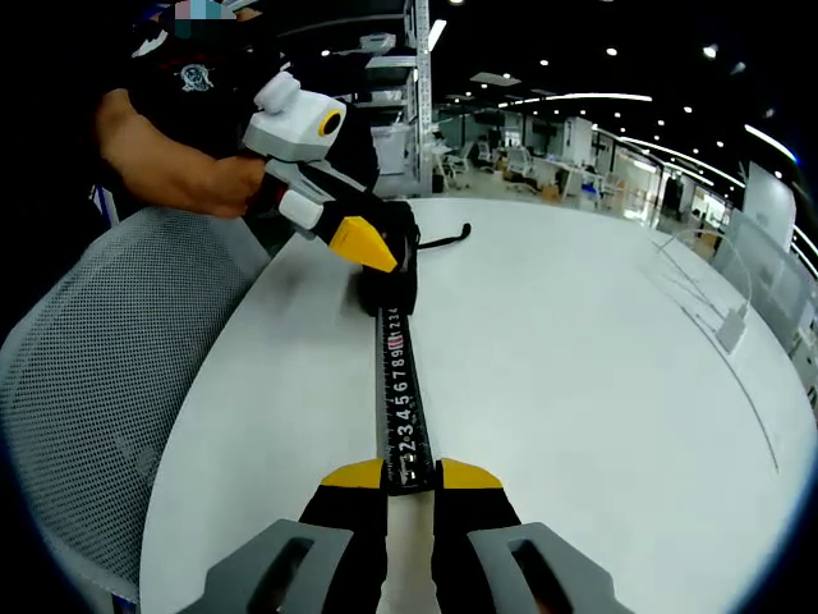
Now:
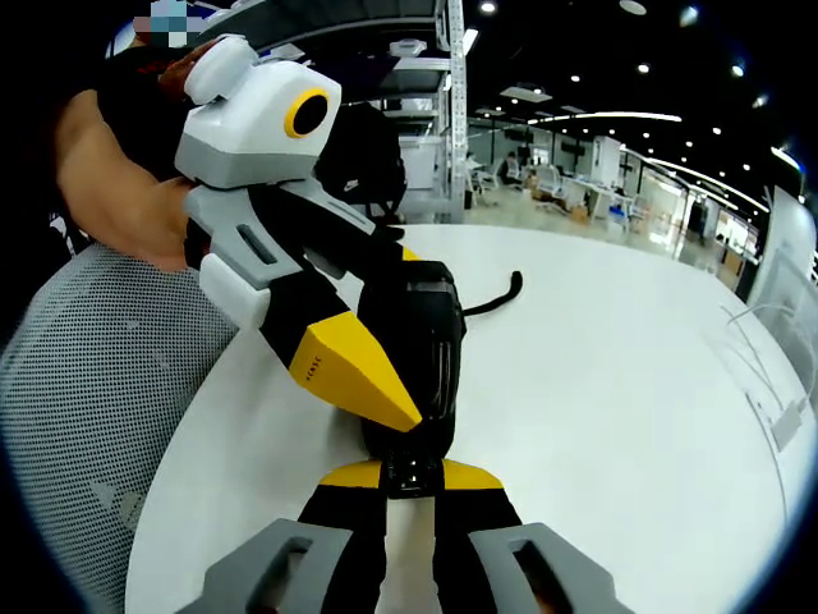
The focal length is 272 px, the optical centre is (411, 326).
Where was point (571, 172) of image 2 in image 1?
[542, 152]
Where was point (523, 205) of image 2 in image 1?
[494, 186]
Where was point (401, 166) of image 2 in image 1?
[374, 154]
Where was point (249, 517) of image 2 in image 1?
[285, 366]
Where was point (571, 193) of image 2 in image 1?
[542, 173]
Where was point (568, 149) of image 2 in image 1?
[539, 130]
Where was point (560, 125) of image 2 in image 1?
[530, 108]
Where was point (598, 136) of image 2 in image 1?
[569, 117]
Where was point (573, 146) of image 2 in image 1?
[544, 127]
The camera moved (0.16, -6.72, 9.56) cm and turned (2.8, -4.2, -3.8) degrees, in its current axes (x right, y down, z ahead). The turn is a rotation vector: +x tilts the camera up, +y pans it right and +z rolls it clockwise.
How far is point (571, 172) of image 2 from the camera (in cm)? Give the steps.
Same point in image 1: (542, 152)
Lens distortion: too large to triangulate
Depth ~ 395.3 cm
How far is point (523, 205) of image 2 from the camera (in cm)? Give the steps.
Same point in image 1: (494, 186)
Lens distortion: too large to triangulate
Depth ~ 366.7 cm
